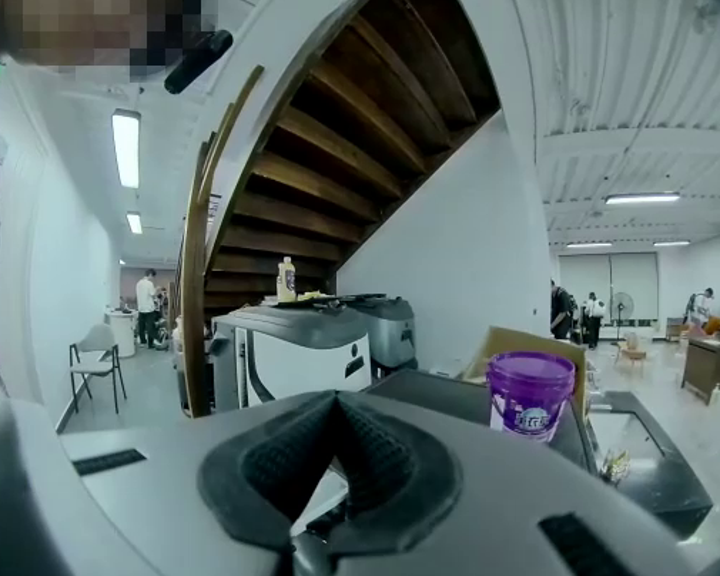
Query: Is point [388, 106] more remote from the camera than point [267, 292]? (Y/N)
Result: N
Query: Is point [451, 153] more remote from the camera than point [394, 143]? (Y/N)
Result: Y
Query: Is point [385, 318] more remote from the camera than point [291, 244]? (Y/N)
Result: N
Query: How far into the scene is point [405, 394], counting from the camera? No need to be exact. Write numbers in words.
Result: Sixty-two centimetres
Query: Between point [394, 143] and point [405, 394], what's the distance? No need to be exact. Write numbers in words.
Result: One hundred forty centimetres
